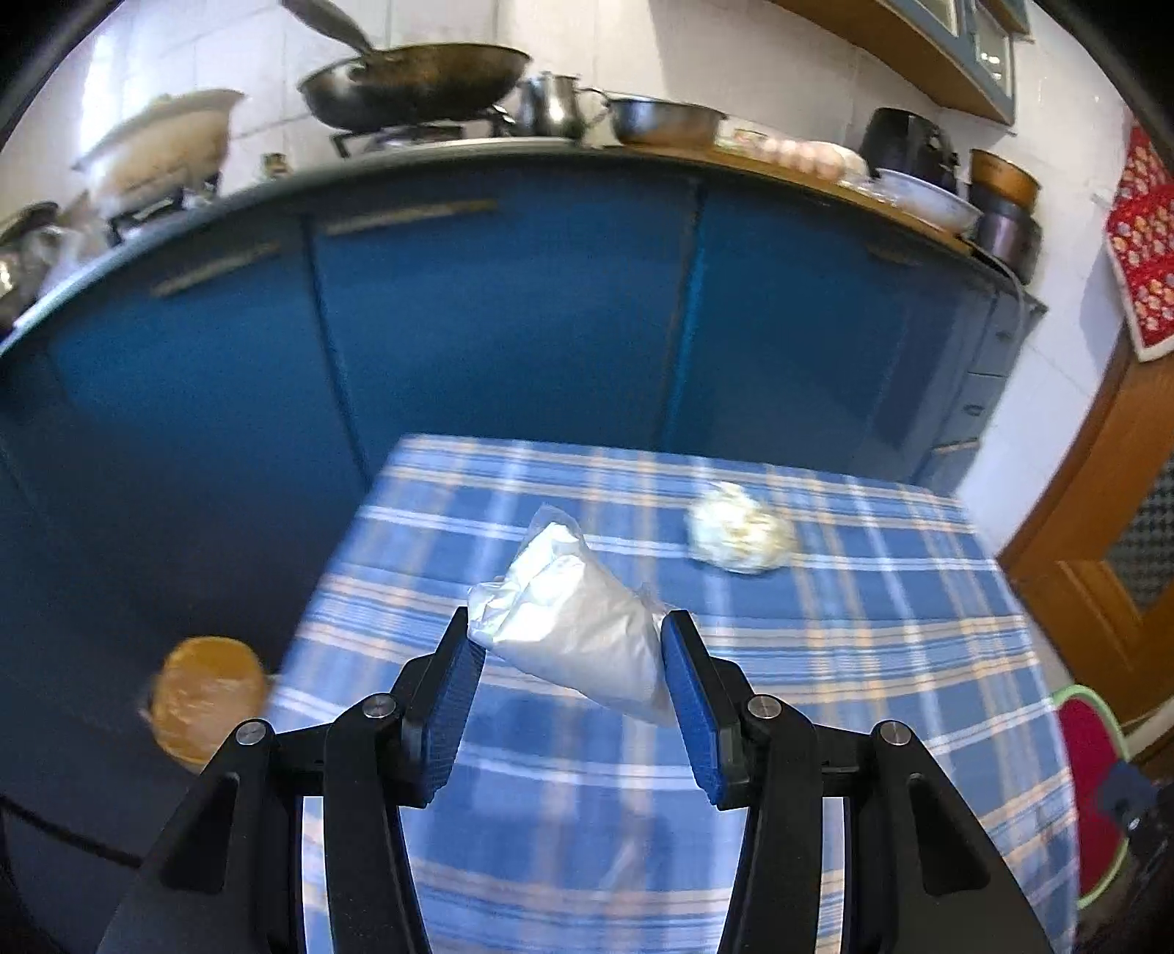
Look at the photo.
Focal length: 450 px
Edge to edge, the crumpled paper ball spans 0.05 m.
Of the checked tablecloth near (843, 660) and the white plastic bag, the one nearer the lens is the white plastic bag.
